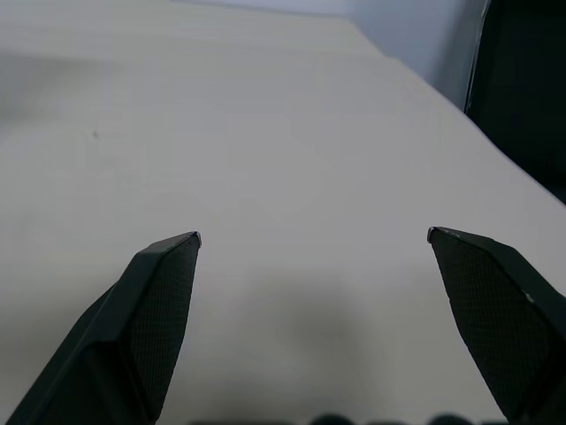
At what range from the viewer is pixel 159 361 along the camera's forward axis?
7.1 centimetres

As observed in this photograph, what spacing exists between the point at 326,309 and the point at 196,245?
59 millimetres

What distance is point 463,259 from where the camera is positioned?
0.279ft

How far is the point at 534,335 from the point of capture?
2.47 inches

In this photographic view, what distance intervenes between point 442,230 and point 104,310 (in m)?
0.086

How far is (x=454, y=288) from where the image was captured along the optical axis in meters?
0.090

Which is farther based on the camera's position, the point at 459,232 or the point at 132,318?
the point at 459,232

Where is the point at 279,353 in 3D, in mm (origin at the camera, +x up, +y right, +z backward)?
(-48, 0, -119)

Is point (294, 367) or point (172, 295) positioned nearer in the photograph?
point (172, 295)

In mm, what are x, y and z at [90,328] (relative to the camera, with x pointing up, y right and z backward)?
(-20, -33, -61)

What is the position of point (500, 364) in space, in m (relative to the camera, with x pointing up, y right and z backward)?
(-0.032, 0.046, -0.072)

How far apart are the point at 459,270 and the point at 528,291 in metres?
0.022

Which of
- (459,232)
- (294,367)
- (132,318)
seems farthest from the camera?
(294,367)

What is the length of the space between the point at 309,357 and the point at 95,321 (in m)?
0.078

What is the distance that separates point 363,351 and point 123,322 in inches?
3.47

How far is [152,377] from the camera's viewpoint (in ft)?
0.224

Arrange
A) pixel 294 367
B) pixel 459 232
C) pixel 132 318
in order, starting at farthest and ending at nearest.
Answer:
pixel 294 367 → pixel 459 232 → pixel 132 318

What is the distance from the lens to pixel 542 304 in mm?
63

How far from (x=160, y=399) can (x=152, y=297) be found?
0.023 m

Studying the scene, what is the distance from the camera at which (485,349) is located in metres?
0.077

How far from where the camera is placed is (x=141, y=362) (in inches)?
2.49

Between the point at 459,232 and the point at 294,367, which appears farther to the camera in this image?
the point at 294,367

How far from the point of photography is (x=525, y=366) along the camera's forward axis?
0.214 ft
